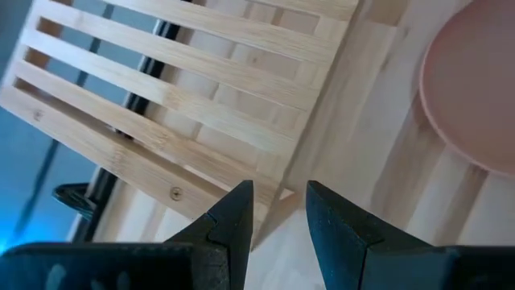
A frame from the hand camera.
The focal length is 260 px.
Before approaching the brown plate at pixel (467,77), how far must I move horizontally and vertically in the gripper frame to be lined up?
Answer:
Right 20.3 cm / up 3.2 cm
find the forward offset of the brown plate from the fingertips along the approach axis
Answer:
About 17.6 cm
